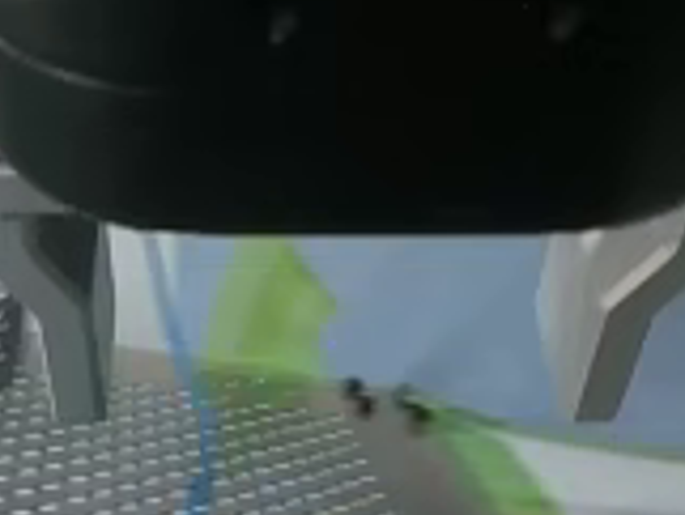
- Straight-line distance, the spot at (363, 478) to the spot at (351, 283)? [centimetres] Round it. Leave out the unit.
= 42
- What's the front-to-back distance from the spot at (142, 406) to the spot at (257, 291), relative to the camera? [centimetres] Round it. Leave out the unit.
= 12
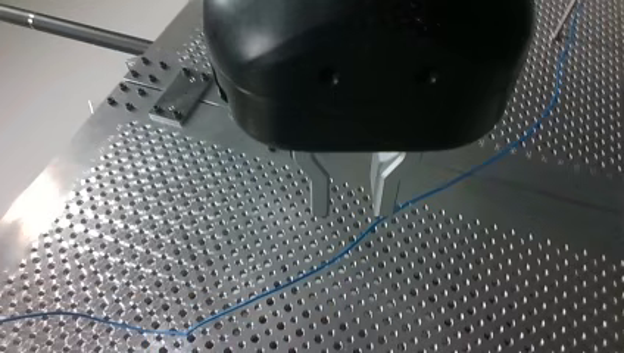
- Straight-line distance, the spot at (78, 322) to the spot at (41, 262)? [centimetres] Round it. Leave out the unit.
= 9
